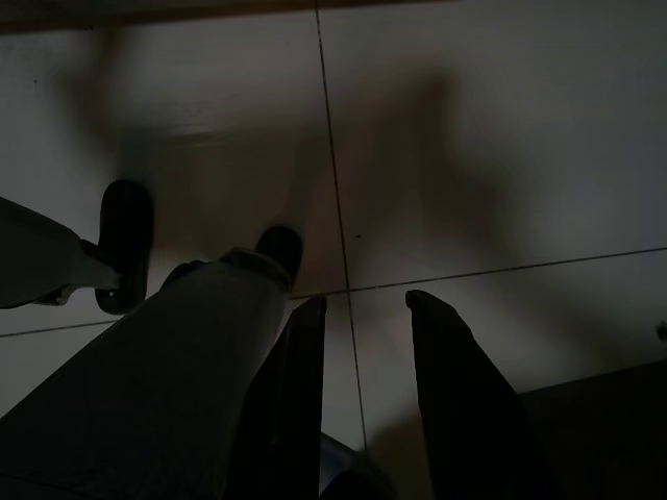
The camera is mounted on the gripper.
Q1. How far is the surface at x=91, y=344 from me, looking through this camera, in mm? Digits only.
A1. 140

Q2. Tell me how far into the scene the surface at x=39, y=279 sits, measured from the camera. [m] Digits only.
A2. 0.406

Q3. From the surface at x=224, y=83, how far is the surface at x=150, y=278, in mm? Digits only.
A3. 314

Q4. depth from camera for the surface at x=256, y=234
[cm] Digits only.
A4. 64.3

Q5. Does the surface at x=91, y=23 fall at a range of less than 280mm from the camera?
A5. no

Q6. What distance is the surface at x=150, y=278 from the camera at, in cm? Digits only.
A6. 64.2

